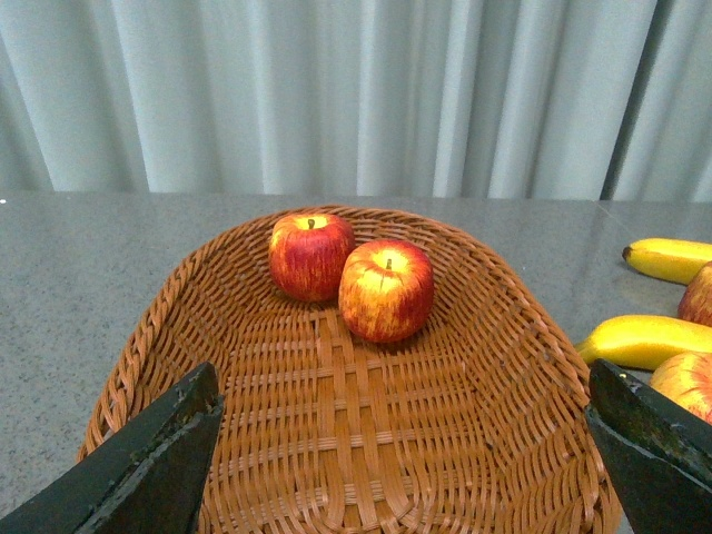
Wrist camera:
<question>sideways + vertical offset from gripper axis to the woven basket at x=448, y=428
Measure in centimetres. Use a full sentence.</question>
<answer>For a straight-on approach to the woven basket at x=448, y=428, shift the end effector 4.6 centimeters right and 14.1 centimeters down.</answer>
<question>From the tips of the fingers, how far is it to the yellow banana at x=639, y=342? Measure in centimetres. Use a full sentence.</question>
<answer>Right now, the yellow banana at x=639, y=342 is 28.6 centimeters from the gripper tips.</answer>
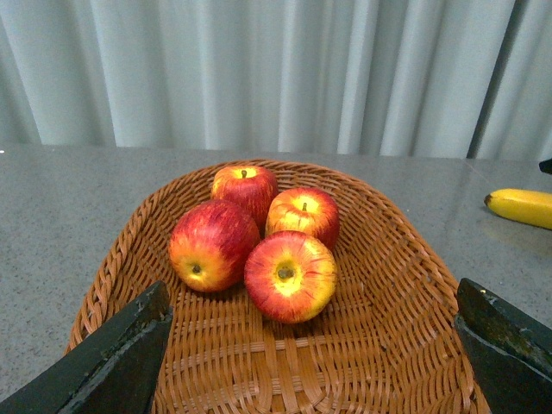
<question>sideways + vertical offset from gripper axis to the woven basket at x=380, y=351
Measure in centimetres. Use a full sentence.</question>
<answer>For a straight-on approach to the woven basket at x=380, y=351, shift the end effector 6.7 centimeters right and 14.1 centimeters down.</answer>
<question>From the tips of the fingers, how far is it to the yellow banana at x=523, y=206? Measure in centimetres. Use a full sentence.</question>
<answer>Right now, the yellow banana at x=523, y=206 is 43.9 centimeters from the gripper tips.</answer>
